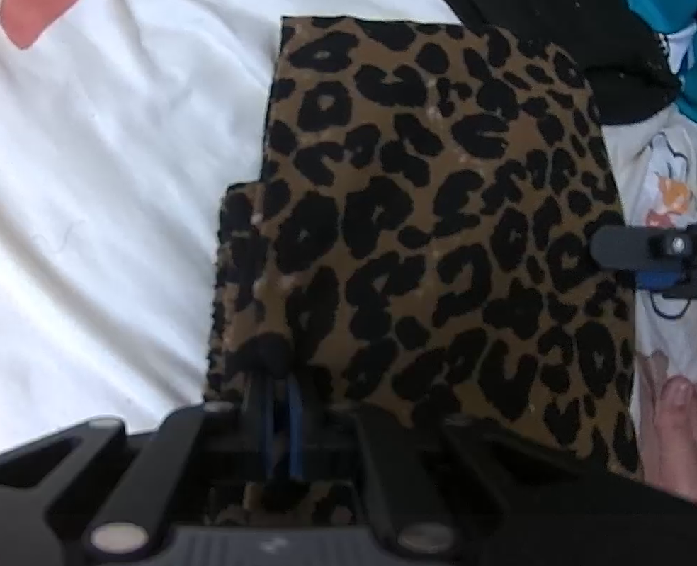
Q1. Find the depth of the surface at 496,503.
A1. approximately 7.0 centimetres

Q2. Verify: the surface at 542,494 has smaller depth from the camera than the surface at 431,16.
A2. yes

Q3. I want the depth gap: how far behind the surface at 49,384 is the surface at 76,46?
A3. approximately 4.3 centimetres

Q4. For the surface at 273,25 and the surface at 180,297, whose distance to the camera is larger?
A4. the surface at 273,25

